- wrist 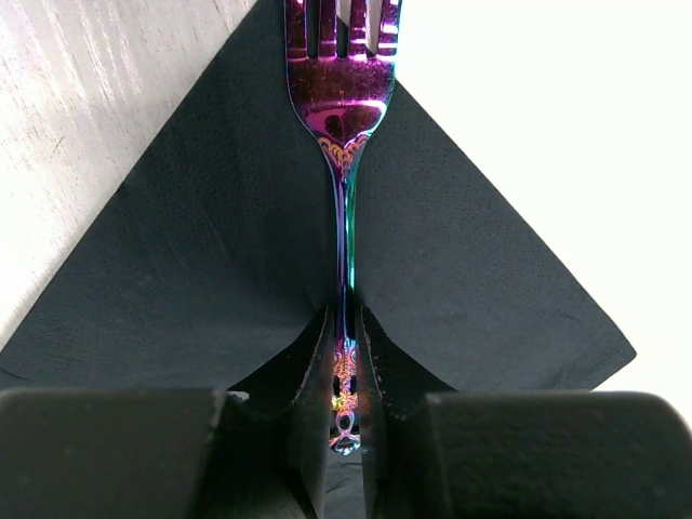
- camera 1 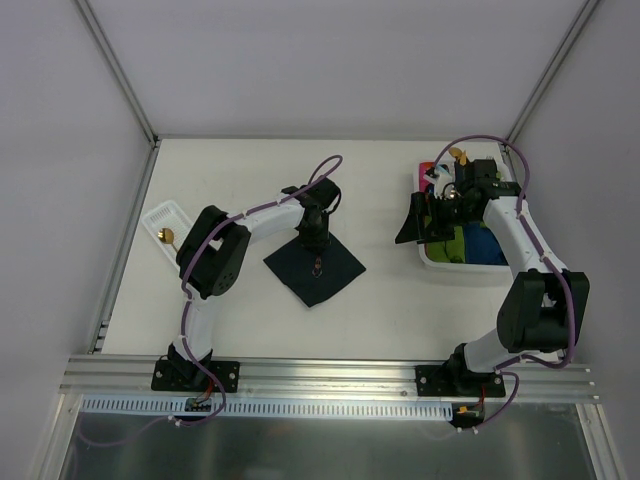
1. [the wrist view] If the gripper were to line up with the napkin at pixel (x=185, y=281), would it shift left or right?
left
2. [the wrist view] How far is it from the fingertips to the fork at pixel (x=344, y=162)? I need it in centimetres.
5.7 cm
